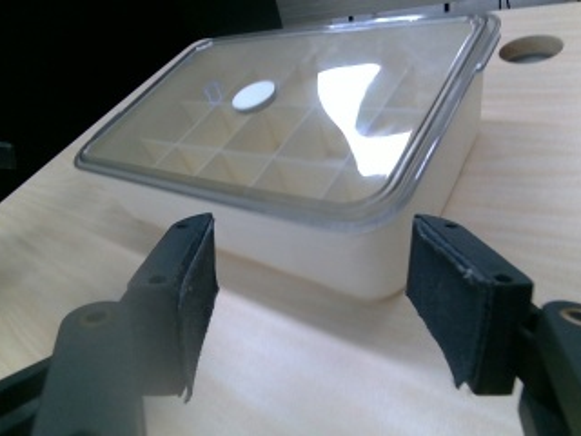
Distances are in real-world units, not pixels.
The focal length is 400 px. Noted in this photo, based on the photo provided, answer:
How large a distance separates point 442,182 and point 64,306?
31.4cm

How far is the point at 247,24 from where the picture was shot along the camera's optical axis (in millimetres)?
1459

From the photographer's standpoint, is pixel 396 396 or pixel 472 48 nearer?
pixel 396 396

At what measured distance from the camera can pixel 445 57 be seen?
0.255 meters

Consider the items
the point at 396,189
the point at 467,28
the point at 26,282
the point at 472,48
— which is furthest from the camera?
the point at 26,282

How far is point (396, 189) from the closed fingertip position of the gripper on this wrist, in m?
0.089

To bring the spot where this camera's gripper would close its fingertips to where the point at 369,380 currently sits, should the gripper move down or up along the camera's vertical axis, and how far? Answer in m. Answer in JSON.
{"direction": "down", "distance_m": 0.077}

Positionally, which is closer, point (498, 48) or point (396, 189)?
point (396, 189)

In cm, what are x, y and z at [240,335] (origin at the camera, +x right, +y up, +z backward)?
(-3.2, -7.6, -25.4)

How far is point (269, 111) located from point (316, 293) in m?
0.148

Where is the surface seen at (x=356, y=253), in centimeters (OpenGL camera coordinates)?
(3.3, -1.8, -20.1)

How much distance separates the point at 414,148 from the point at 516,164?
12.1cm

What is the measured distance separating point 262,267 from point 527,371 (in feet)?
0.734

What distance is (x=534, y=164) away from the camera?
10.64 inches

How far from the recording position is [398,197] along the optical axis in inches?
7.30

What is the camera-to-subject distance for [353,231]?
0.184m

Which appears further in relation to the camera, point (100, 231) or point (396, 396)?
point (100, 231)

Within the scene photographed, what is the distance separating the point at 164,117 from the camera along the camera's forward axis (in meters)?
0.367

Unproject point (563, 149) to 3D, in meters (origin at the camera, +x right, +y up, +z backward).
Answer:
(0.185, 0.046, -0.271)

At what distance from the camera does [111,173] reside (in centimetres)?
29.3

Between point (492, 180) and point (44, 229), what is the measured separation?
0.445 meters

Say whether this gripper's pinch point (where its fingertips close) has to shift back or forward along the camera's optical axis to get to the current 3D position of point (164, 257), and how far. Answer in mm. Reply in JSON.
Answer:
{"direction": "back", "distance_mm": 32}

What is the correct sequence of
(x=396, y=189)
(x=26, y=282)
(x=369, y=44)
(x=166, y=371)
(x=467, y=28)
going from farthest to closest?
(x=26, y=282)
(x=369, y=44)
(x=467, y=28)
(x=396, y=189)
(x=166, y=371)

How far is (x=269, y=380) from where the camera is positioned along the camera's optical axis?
22.7 cm

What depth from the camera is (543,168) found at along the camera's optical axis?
0.873 ft

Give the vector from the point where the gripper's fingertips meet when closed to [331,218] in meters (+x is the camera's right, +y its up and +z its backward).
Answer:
(0.014, 0.008, -0.077)

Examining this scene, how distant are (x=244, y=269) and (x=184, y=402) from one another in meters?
0.097
